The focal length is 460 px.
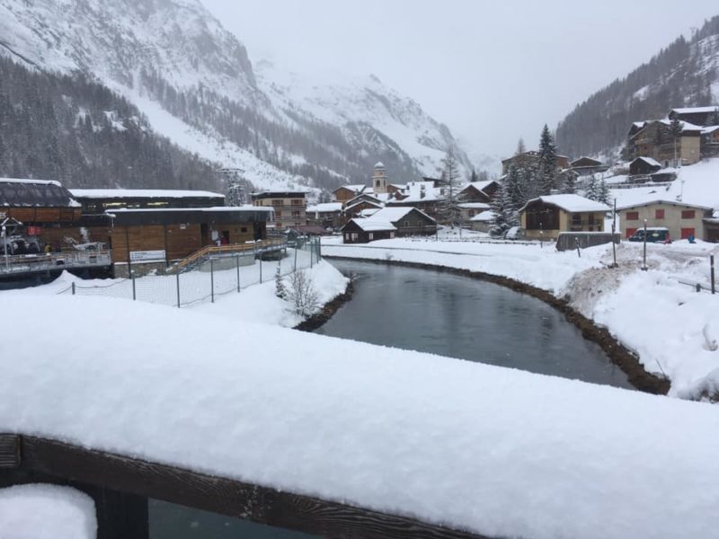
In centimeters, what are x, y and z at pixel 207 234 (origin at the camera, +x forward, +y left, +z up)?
(3578, 1179, 268)

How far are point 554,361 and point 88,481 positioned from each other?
1915 centimetres

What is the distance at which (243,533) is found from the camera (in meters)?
8.25

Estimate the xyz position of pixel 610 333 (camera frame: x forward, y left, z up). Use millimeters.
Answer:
(20781, -11290, -2888)

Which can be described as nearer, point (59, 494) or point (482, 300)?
point (59, 494)

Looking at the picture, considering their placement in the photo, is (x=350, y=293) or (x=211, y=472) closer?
(x=211, y=472)

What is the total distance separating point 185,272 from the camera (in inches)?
1184

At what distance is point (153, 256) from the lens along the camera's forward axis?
107 ft

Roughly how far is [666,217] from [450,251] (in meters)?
20.5

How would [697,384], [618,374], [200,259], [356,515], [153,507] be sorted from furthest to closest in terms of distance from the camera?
[200,259], [618,374], [697,384], [153,507], [356,515]

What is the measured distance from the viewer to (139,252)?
32.3m

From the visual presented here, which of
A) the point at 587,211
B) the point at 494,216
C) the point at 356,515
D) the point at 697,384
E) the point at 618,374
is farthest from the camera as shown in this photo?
the point at 494,216

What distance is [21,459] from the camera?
1.94m

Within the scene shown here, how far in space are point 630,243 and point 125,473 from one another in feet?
139

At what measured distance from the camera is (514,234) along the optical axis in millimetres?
58688

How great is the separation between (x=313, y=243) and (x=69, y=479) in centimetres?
3683

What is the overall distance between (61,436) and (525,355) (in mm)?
19491

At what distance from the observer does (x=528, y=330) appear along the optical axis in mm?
23391

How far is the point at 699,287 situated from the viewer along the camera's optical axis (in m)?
18.5

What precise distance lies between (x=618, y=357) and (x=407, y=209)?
5667 cm

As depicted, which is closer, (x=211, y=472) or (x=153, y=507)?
(x=211, y=472)

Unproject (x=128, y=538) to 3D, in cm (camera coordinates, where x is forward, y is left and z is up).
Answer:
(201, 101, -117)

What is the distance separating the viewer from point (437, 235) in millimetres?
73062
